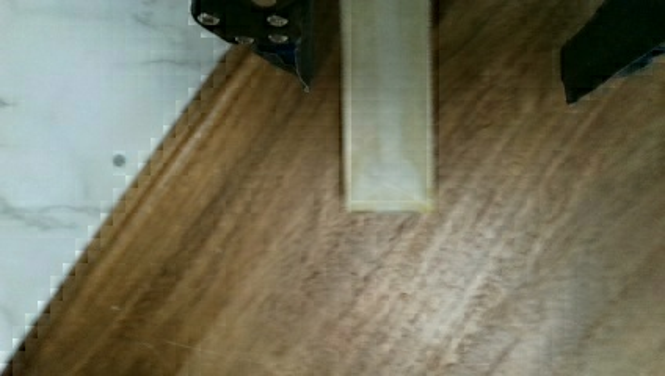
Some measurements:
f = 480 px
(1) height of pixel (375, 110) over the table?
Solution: 1.1 inches
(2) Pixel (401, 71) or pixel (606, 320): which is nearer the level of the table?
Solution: Pixel (606, 320)
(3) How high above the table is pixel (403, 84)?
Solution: 1.1 inches
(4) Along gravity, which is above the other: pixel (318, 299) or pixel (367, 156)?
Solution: Pixel (367, 156)
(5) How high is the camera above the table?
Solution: 8.1 inches
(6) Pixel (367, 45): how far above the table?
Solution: 1.1 inches
